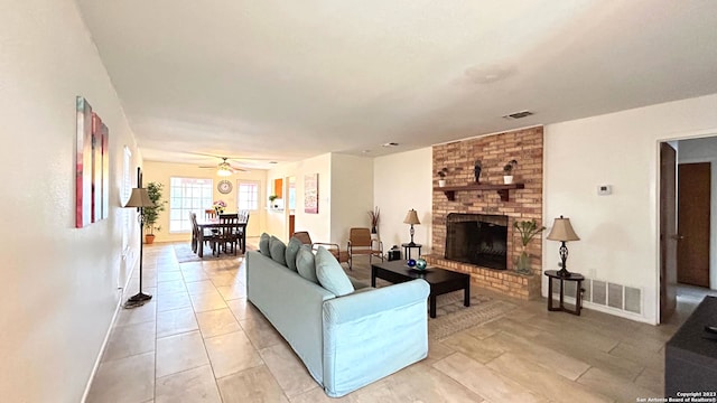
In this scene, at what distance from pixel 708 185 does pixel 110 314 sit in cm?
808

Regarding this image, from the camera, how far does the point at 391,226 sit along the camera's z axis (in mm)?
6934

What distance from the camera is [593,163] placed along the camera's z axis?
3805 millimetres

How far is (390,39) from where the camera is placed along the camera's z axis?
80.6 inches

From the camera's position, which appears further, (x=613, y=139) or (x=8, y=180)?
(x=613, y=139)

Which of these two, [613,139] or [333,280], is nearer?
[333,280]

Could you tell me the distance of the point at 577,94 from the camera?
3025 millimetres

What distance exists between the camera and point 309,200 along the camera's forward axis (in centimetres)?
743

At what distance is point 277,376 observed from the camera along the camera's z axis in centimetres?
226

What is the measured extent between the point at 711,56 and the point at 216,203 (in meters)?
9.82

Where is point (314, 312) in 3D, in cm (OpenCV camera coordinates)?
(-33, 82, 221)

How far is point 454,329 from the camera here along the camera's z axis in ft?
10.2

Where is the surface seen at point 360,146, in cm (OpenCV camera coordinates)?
(3, -109, 589)

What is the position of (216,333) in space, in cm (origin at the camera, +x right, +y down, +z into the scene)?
(-141, 131, 298)

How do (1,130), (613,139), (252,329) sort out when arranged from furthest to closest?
(613,139), (252,329), (1,130)

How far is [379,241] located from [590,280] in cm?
413

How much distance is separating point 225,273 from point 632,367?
5.35 metres

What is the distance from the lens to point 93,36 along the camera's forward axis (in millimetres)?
2043

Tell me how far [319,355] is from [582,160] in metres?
3.99

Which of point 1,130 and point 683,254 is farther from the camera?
point 683,254

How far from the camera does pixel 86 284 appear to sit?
6.52ft

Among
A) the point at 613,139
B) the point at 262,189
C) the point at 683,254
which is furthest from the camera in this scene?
the point at 262,189

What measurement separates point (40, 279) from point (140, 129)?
4185mm
